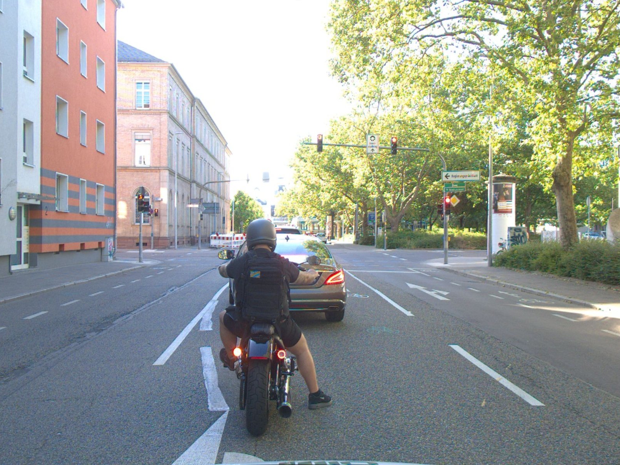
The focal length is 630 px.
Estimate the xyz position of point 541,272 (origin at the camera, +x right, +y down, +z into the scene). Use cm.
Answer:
(798, 132, 2173)

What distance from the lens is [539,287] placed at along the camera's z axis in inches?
697

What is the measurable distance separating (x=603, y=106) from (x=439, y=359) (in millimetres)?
16721

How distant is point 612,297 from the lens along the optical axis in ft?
48.5

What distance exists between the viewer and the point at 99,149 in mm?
29179

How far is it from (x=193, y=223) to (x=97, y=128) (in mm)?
31968

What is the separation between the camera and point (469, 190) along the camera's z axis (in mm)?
59101

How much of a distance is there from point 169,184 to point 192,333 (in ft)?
134

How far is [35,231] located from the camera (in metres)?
21.6

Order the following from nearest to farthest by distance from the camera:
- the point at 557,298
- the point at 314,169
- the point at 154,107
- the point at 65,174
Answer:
1. the point at 557,298
2. the point at 65,174
3. the point at 154,107
4. the point at 314,169

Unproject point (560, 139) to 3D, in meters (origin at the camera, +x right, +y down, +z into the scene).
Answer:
(7.59, -2.69, 19.15)

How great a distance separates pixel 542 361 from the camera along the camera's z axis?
7677mm

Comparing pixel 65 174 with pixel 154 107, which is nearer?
pixel 65 174

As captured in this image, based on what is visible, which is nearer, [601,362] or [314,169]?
[601,362]

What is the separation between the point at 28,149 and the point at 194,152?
130 feet

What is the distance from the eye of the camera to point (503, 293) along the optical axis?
54.5ft

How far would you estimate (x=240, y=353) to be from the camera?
456 centimetres

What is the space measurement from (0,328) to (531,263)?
60.6ft

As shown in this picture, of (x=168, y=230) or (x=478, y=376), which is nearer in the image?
(x=478, y=376)

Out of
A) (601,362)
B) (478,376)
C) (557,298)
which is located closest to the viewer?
(478,376)

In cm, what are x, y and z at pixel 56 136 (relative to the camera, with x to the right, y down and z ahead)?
(-941, -338, 2296)

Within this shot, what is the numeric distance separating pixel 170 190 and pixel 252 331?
4593 cm

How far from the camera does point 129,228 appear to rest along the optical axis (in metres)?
47.8
